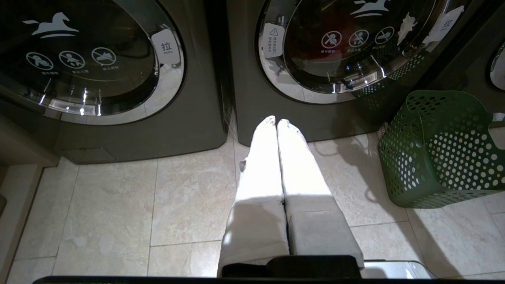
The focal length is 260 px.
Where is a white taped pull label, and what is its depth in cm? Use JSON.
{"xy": [272, 38], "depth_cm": 65.3}
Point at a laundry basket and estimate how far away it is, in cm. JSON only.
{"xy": [442, 159], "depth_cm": 102.6}
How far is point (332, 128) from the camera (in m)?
1.073
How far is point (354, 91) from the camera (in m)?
0.859
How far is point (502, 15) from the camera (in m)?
0.672
